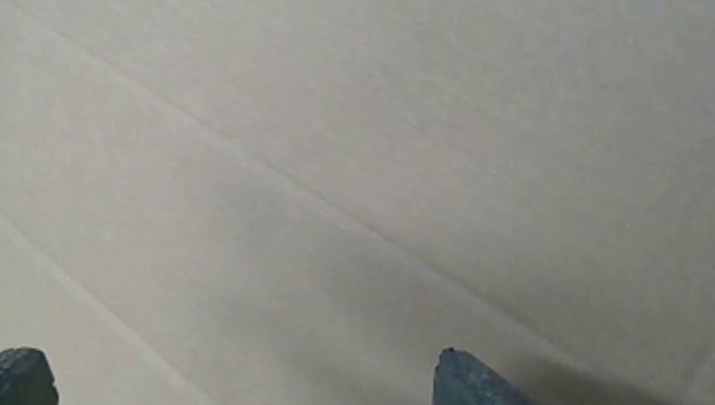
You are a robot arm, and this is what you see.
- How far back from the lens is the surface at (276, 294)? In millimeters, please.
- around 194 millimeters
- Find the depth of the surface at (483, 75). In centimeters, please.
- around 16.2 centimeters
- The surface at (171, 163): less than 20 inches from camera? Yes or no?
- yes
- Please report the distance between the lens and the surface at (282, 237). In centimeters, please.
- around 19.2 centimeters
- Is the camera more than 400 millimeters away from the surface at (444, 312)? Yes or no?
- no
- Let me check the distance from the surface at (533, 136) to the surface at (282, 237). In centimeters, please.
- around 6.1 centimeters
